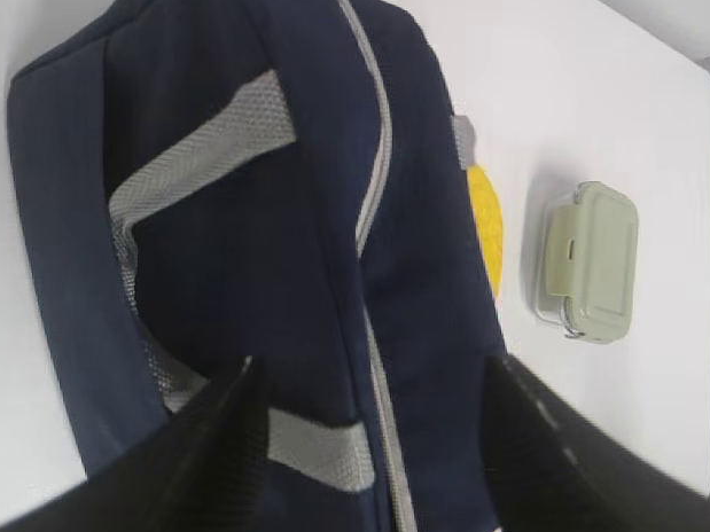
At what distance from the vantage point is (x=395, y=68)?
186 mm

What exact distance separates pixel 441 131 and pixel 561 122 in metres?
0.401

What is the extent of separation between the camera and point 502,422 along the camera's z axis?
10.4 cm

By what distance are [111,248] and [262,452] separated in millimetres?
132

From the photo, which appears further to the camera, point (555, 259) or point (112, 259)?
point (555, 259)

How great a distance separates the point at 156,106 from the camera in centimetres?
19.3

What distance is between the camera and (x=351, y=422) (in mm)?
165

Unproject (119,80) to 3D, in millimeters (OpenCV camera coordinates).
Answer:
(-88, -69, 210)

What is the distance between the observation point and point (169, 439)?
0.280 ft

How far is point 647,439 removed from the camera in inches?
25.30

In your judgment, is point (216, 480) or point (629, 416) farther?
point (629, 416)

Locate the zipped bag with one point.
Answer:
(277,242)

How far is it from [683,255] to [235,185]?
678 millimetres

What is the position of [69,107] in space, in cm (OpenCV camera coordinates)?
(-11.4, -6.4, 22.6)

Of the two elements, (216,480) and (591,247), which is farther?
(591,247)

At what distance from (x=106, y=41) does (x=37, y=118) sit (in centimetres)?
5.5

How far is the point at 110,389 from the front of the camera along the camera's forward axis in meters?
0.248

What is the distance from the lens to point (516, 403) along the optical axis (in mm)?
97
